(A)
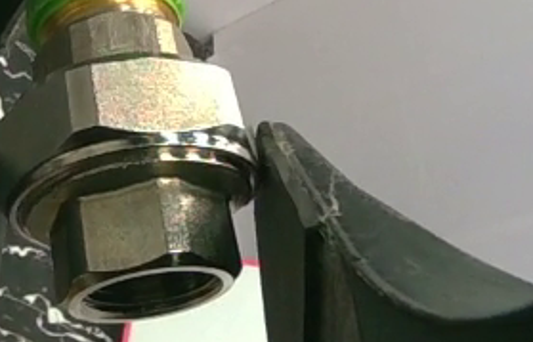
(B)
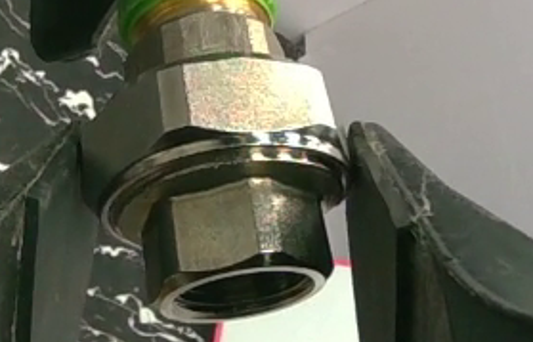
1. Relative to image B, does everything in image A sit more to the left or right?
left
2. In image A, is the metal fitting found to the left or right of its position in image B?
left
